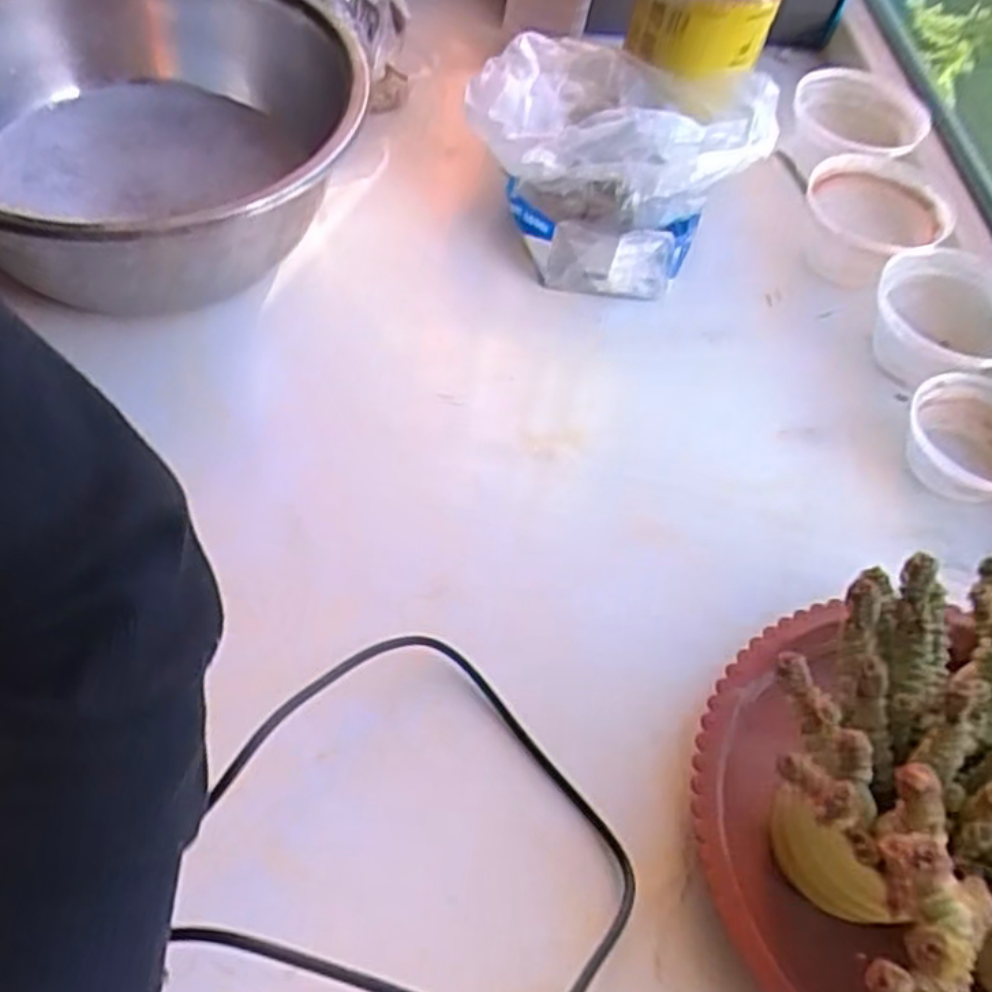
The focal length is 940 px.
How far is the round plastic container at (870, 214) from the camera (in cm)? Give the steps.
Endpoints: (806, 221), (954, 221)
Actual size ≈ 10.3 cm
Apparent size = 954 - 806 = 148 px
Depth = focal length * actual size / apparent size = 940 * 10.3 / 148 = 65.4 cm
